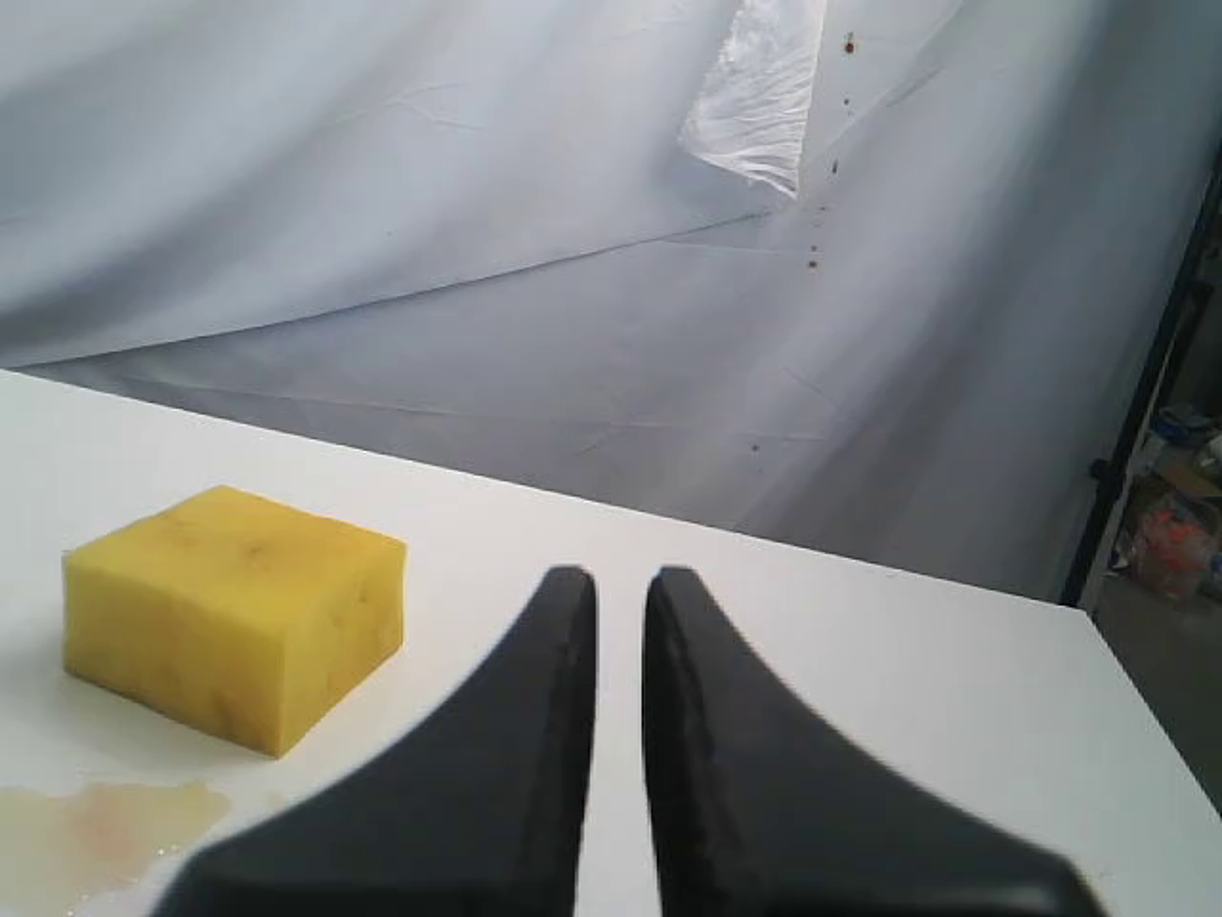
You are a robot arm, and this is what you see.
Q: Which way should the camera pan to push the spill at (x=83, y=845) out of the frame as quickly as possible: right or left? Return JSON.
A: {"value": "right"}
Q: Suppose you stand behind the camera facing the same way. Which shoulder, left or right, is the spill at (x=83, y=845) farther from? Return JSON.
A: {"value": "right"}
